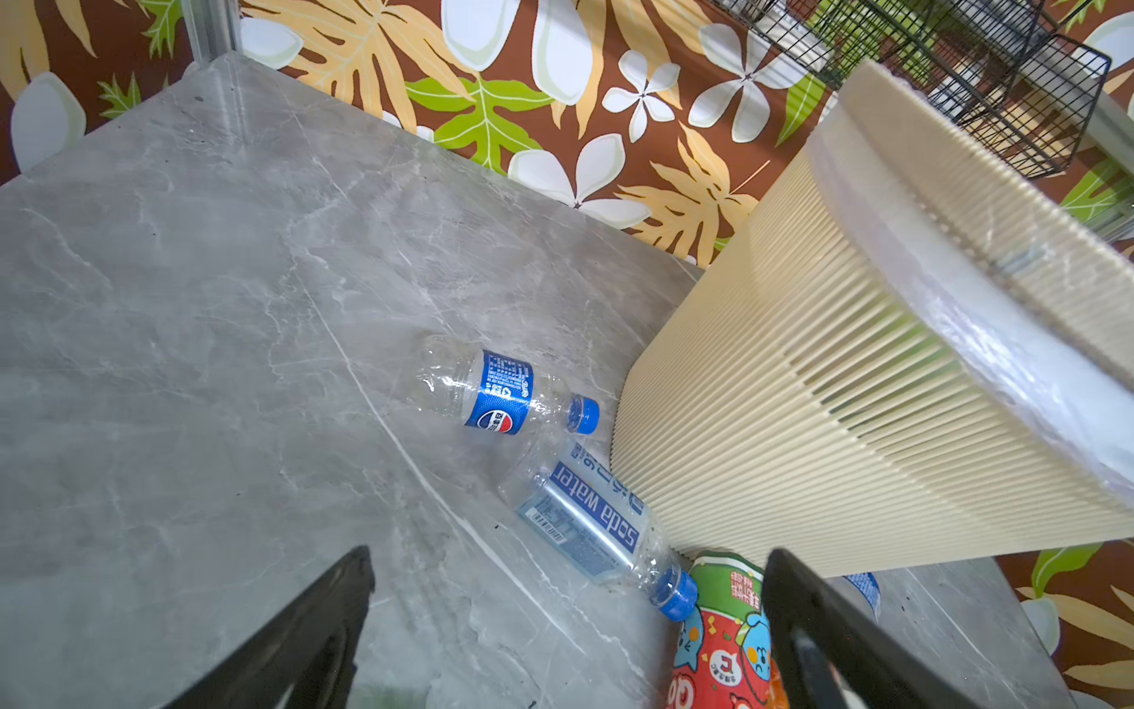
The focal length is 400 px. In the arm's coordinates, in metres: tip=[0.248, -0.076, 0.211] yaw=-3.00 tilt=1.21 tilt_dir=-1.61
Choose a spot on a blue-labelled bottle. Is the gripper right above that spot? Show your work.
Blue-labelled bottle: at (474, 385)
Spot straight below the gripper: (411, 658)
Offset right in the picture: about 0.001 m
Offset up in the picture: about 0.147 m
Picture right, in the arm's axes = (cos(yaw), sin(yaw)) = (cos(-3.00), sin(-3.00)) = (-0.990, -0.141)
Picture up, in the arm's axes = (-sin(yaw), cos(yaw)) = (0.141, -0.990)
Move = offset right * picture right + offset up * picture up = 0.001 * (-0.990, -0.141) + 0.147 * (0.141, -0.990) = (0.020, -0.146) m
New position = tip + move = (0.248, -0.076) + (0.020, -0.146) = (0.268, -0.222) m
Distance to move = sqrt(0.020^2 + (-0.146)^2) = 0.147 m
Lined up (within 0.02 m)? 0.147 >= 0.02, so no
